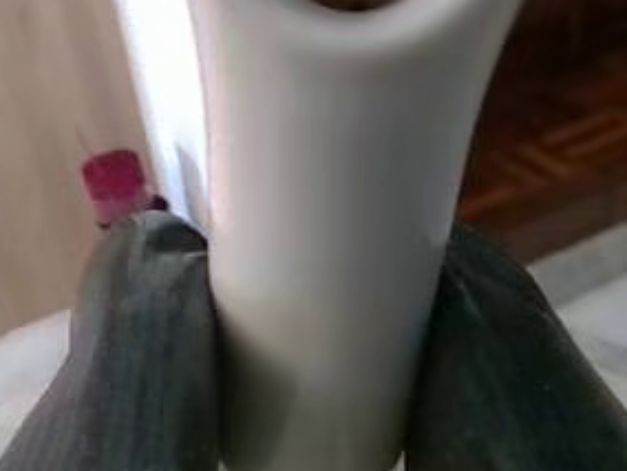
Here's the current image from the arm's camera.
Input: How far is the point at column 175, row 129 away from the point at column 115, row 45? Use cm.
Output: 17.3
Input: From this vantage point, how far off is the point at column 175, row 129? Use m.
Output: 1.093
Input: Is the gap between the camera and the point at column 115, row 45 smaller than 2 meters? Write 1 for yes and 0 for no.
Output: 1
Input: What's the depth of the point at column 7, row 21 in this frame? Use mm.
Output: 1093
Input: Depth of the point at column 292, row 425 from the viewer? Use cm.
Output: 8.3
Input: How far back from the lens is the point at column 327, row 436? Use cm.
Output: 8.4
